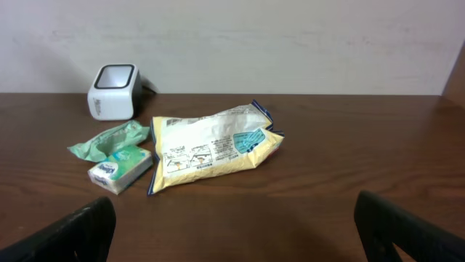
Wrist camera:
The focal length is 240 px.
The along-axis distance from the fingertips to the white scanner works out to 0.379 m.
Lining my fingers up with the white scanner takes a sideways move of 0.230 m left.
Of the large yellow bag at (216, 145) and the light green wrapper at (126, 135), the one with less distance to the fingertips is the large yellow bag.
